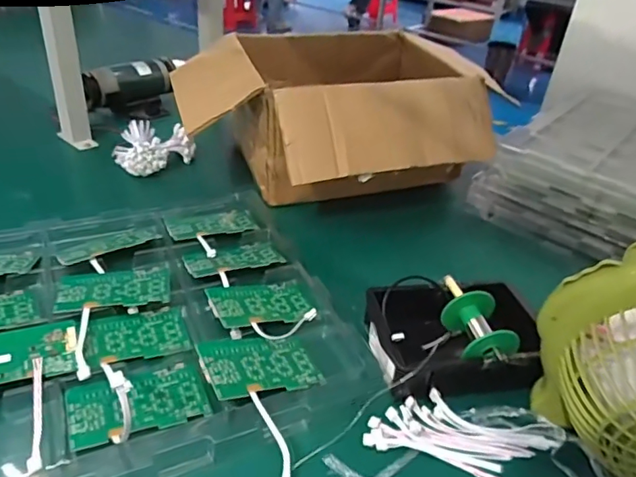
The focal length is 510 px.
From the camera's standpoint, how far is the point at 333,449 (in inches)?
19.78

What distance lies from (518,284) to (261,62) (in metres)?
0.65

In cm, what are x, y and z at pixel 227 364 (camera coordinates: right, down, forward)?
(-9.8, 13.5, 54.7)

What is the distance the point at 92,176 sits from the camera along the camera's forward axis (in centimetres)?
101.8

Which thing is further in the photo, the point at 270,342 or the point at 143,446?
the point at 270,342

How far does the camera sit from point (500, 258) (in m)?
0.84

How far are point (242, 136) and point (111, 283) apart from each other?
39.2cm

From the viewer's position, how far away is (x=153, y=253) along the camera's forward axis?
73.0cm

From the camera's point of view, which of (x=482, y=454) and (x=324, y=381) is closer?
(x=482, y=454)

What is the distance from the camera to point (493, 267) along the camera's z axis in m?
0.82

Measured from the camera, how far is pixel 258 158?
873 mm

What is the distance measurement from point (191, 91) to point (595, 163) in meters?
0.69

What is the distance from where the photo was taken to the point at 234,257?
2.438ft

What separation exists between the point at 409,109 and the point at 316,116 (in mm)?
152

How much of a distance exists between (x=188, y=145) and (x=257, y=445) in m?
0.67

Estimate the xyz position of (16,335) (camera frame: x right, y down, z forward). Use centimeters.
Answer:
(-33.2, 10.6, 56.1)

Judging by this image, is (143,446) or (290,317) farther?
(290,317)

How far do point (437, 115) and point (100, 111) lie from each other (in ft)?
2.61

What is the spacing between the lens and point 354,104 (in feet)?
2.55

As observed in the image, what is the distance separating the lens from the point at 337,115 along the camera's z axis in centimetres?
77.3

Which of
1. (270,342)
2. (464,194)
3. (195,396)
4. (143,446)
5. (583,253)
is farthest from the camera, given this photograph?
(464,194)

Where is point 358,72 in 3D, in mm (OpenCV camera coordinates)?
(89, -368, 1133)

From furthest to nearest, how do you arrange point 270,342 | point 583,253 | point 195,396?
1. point 583,253
2. point 270,342
3. point 195,396
